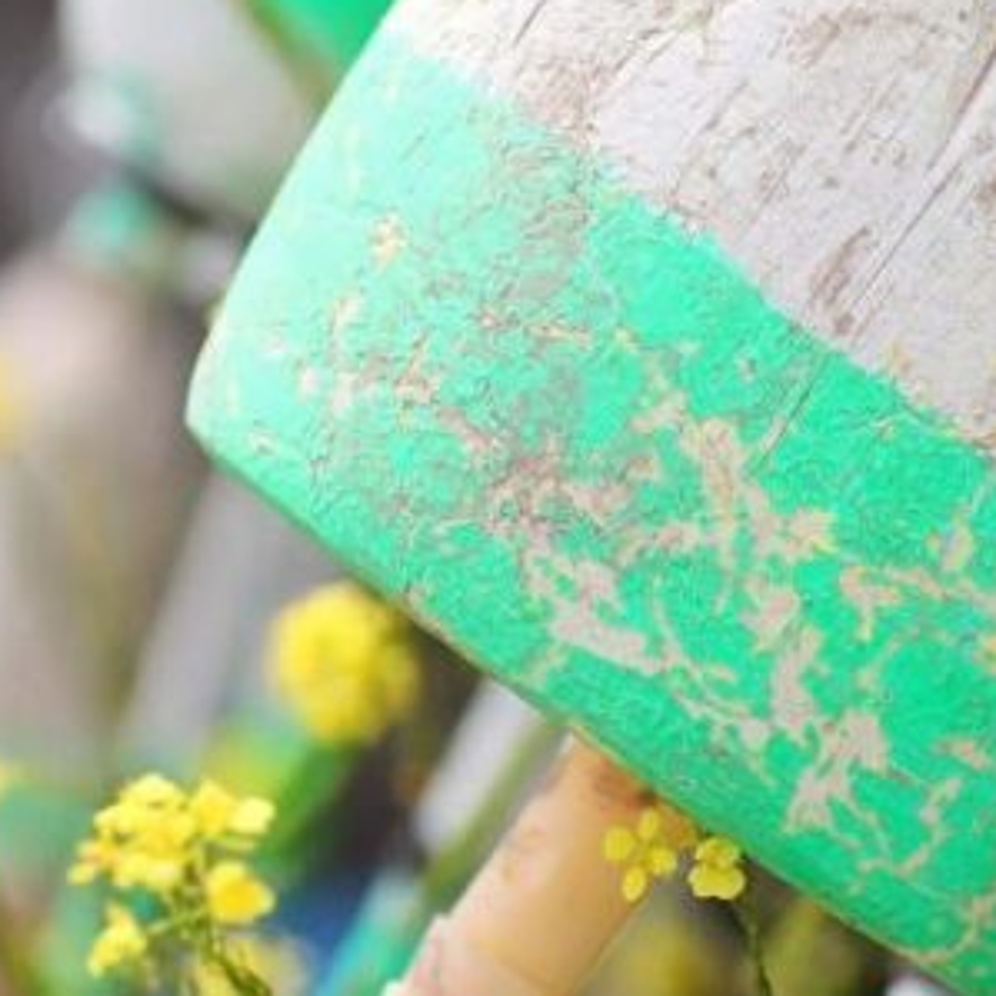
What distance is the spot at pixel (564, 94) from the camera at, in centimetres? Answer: It's roughly 73.5 cm from the lens.
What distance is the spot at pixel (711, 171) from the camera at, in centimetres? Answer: It's roughly 72.4 cm from the lens.
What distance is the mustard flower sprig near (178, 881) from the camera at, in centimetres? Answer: It's roughly 78.2 cm from the lens.
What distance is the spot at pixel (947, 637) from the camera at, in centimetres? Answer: It's roughly 73.1 cm from the lens.
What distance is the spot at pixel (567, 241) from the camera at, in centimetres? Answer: It's roughly 72.9 cm from the lens.
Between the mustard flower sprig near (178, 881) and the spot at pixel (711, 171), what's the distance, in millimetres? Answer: The distance is about 136 mm.
